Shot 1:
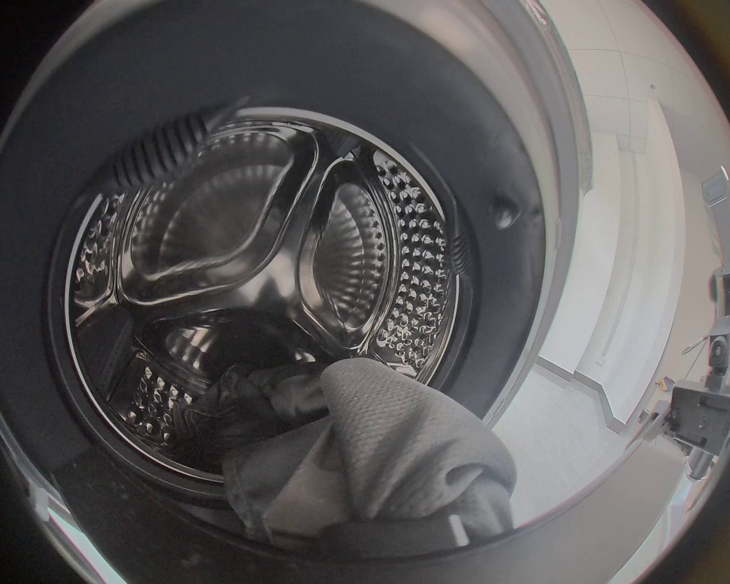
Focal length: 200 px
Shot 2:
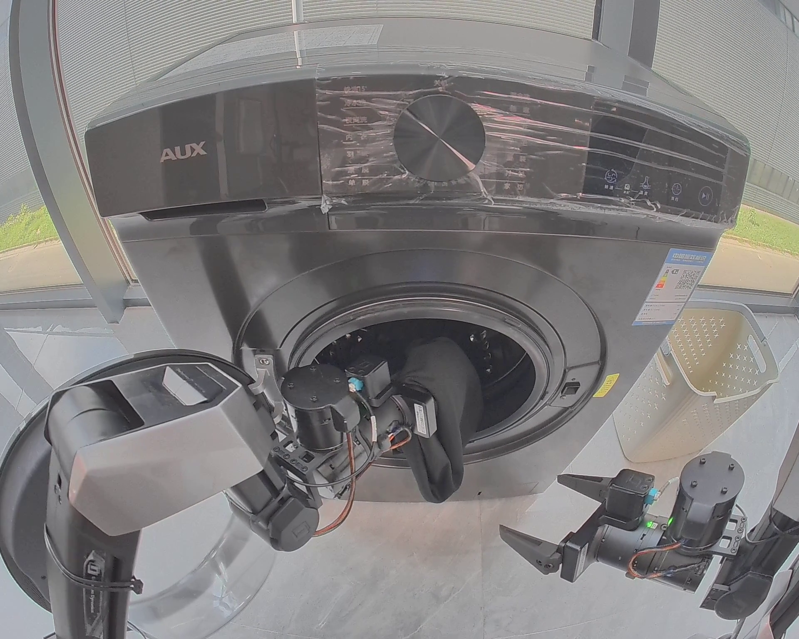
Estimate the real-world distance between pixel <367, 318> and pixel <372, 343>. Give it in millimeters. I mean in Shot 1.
54 mm
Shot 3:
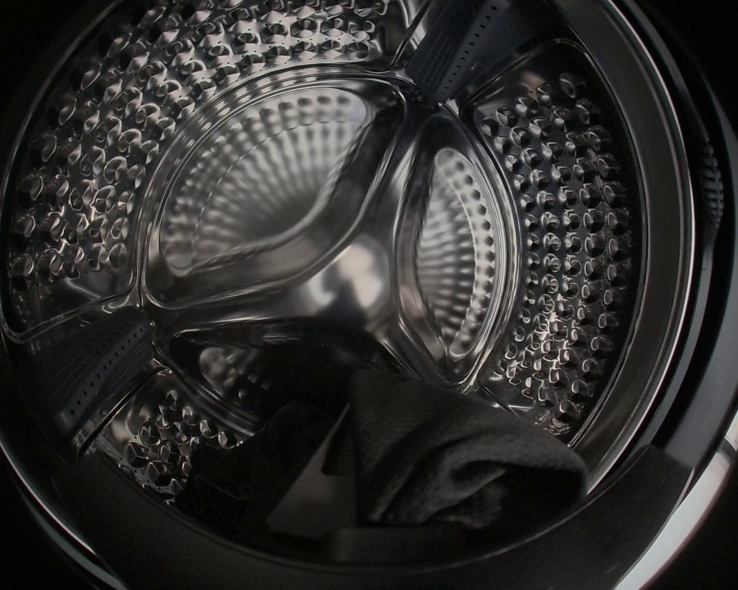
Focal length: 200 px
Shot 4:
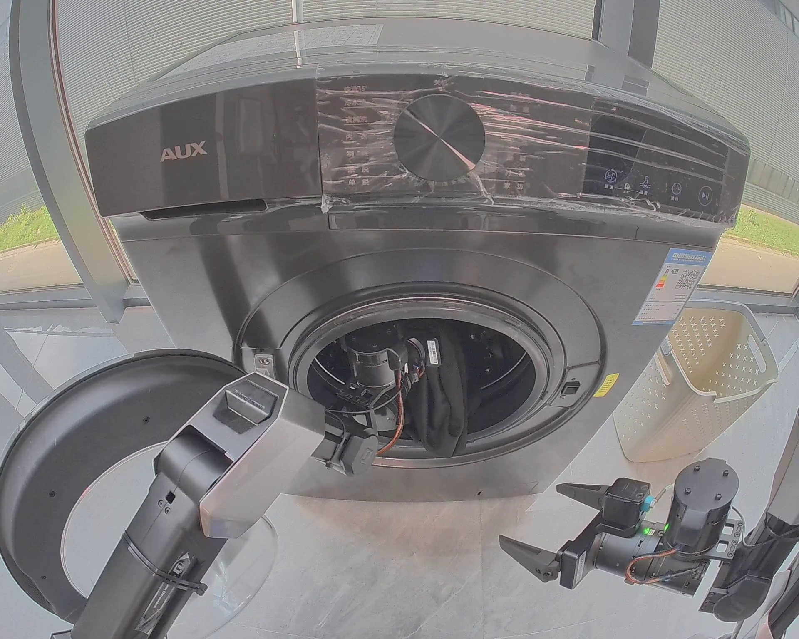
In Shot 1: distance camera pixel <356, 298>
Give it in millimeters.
402 mm
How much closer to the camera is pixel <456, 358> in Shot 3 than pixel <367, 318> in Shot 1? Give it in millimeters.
147 mm
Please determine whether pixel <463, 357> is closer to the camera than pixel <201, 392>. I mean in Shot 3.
No
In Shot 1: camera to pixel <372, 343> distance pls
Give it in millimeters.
413 mm
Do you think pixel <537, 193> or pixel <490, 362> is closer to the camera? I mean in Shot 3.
Pixel <537, 193>
